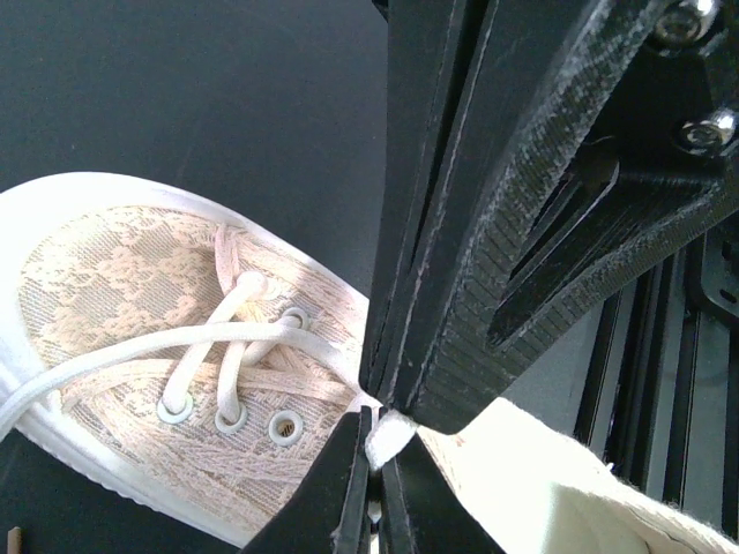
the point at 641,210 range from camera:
7.4 centimeters
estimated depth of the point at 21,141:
19.6 centimeters
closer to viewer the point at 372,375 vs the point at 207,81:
the point at 372,375
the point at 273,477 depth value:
11.1 centimeters
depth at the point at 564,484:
13.0 centimeters
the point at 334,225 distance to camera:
21.9 centimeters
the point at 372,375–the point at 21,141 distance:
21.2 centimeters
